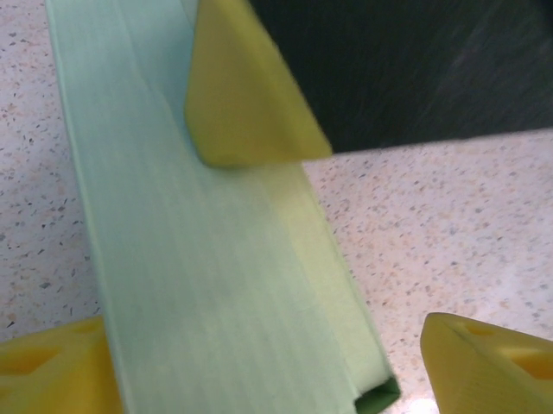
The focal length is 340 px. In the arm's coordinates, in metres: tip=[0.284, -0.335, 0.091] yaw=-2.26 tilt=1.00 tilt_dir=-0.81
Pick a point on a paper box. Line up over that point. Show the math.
Paper box: at (200, 285)
Going straight down, the gripper lands at: (281, 329)
Gap right in the picture ~ -0.022 m
Gap up in the picture ~ 0.003 m
Picture right, in the arm's axes = (cos(yaw), sin(yaw)) = (cos(-2.26), sin(-2.26)) = (-0.636, -0.772)
Picture up, in the arm's axes = (-sin(yaw), cos(yaw)) = (0.772, -0.636)
Move = gap right * picture right + gap up * picture up = -0.022 * (-0.636, -0.772) + 0.003 * (0.772, -0.636) = (0.016, 0.015) m
Target = tip + move = (0.284, -0.335) + (0.016, 0.015) = (0.300, -0.320) m
Distance to move = sqrt(0.016**2 + 0.015**2) = 0.022 m
Lined up to begin with (within 0.02 m)? 0.022 >= 0.02, so no
